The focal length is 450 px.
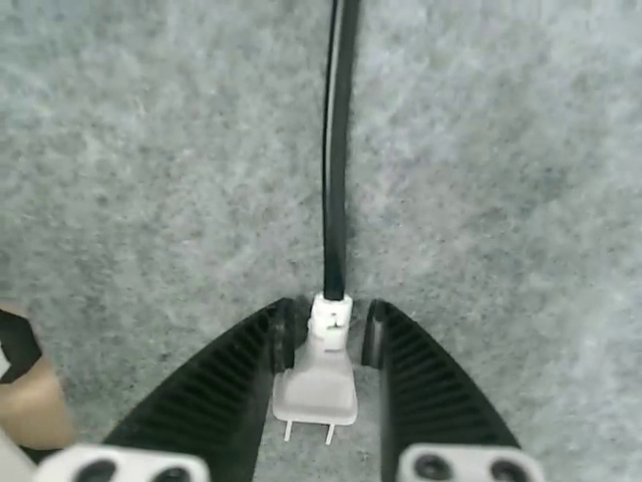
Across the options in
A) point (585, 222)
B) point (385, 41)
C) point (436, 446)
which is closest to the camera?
point (436, 446)

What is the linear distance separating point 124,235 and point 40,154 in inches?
1.01

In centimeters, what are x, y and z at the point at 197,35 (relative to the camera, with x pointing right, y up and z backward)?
(-2.8, 4.3, -9.4)

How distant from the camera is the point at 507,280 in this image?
125 mm

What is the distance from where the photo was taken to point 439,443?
3.21 inches

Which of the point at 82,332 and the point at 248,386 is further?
the point at 82,332

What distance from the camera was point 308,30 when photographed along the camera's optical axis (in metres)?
0.095

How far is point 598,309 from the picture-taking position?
131 millimetres

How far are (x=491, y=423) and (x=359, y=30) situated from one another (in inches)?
3.26

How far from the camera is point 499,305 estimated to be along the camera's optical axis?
128mm

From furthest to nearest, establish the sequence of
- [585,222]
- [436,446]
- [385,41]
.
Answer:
[585,222] > [385,41] > [436,446]

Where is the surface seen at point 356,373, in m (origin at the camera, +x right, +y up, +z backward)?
(0.008, -0.040, -0.136)

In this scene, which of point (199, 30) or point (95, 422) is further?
point (95, 422)

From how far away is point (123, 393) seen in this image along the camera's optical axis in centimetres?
13.4

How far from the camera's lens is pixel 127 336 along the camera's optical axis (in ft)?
0.413

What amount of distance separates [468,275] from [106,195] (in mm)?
95

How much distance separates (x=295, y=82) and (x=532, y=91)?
2.11 inches

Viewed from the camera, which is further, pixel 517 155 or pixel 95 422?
pixel 95 422

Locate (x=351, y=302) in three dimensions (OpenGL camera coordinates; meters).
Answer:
(0.005, -0.015, -0.113)

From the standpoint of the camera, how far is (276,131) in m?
0.104

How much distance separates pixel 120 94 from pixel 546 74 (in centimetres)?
9.4

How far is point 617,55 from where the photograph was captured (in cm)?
10.1

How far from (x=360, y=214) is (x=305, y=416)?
0.053m
